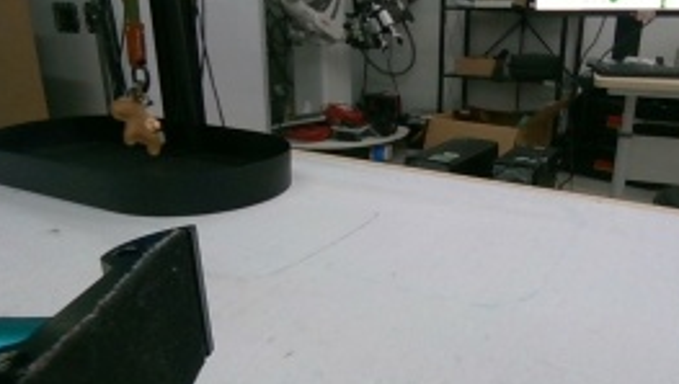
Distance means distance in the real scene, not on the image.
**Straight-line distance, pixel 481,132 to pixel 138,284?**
2.61 m.

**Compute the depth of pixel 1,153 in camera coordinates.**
0.47 m.

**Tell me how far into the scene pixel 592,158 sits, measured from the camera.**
2.71 m.

